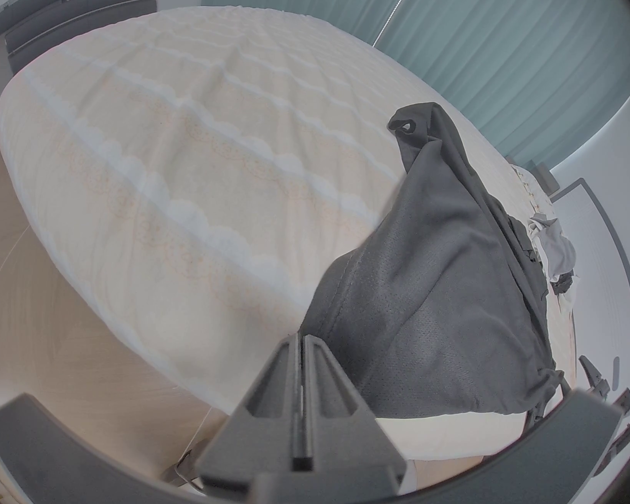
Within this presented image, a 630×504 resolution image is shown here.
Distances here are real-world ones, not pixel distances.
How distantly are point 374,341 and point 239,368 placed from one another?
6.8 cm

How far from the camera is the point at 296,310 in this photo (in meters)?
0.104

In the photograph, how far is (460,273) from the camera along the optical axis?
16.1cm

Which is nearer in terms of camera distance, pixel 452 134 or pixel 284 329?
pixel 284 329

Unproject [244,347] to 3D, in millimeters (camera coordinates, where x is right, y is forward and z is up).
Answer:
(-34, 89, -47)

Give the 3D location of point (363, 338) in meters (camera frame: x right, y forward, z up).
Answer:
(0.025, 0.095, -0.043)

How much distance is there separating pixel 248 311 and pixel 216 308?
15 mm

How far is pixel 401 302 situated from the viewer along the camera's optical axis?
10.3 centimetres

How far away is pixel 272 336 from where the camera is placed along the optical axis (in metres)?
0.096

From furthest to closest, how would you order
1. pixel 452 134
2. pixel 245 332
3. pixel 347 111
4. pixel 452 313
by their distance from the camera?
pixel 452 134, pixel 347 111, pixel 452 313, pixel 245 332

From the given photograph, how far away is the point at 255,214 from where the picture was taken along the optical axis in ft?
0.369

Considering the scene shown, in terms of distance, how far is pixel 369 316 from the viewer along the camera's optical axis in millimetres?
97

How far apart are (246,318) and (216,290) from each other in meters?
0.020

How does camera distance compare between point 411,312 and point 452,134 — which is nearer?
point 411,312

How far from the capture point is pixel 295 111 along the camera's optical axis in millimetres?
166

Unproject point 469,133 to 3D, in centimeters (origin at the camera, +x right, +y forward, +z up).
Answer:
(61.3, 58.4, 44.3)

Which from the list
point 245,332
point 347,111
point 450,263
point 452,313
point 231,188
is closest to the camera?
point 245,332

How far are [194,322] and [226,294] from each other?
0.021 meters

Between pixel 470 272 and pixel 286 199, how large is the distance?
188 mm

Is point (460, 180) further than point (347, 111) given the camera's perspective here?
Yes

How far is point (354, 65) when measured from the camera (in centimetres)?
33.0

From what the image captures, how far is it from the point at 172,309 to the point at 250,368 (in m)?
0.048

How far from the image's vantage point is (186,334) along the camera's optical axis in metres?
0.081
